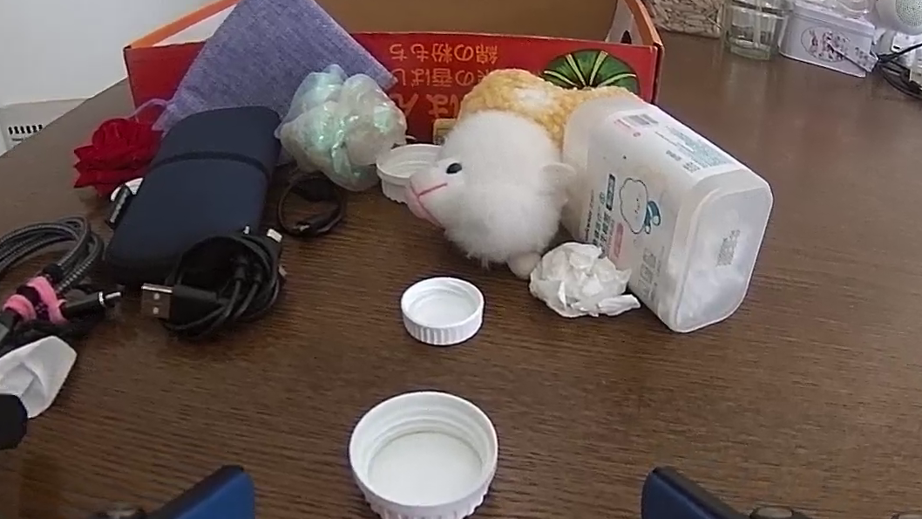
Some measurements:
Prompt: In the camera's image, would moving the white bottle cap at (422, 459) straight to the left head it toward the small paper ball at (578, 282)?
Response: no

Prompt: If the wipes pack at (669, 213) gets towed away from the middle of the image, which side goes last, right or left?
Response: left

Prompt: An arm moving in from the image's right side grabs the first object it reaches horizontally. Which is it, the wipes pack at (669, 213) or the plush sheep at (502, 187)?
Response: the wipes pack

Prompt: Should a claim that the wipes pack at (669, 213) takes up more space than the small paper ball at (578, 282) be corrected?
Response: no

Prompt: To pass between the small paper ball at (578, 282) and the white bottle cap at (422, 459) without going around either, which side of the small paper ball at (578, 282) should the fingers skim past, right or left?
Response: left

